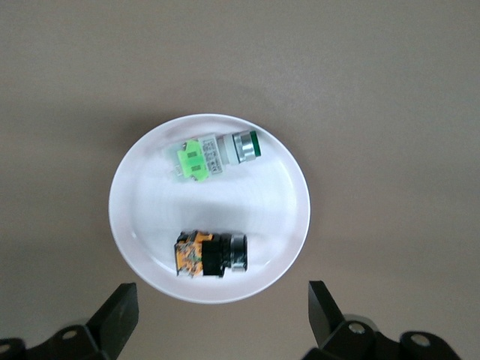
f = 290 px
**If this photo were flipped top to bottom, which half would the part of the plate located at <142, 214> appear in, right or left?
(1) right (2) left**
2

**If the left and right halves of the photo were swapped, would the part of the plate located at <142, 214> end up in the right half?
(1) yes (2) no**
1

